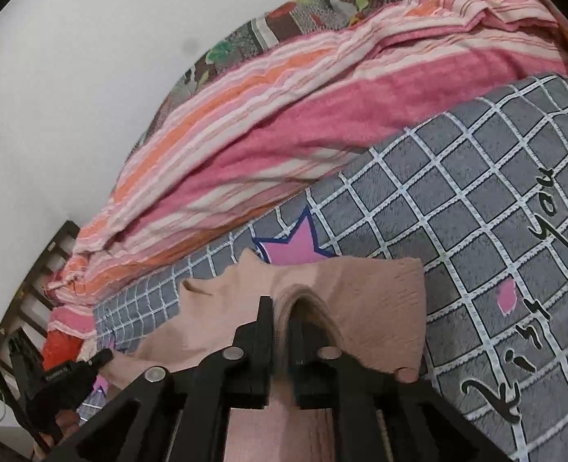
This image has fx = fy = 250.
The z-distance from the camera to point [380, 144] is 22.6 cm.
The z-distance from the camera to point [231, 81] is 30.2 cm.
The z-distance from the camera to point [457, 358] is 11.2 cm.
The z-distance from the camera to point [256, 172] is 29.1 cm.
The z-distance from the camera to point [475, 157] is 16.6 cm.
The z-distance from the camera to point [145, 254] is 41.4 cm.
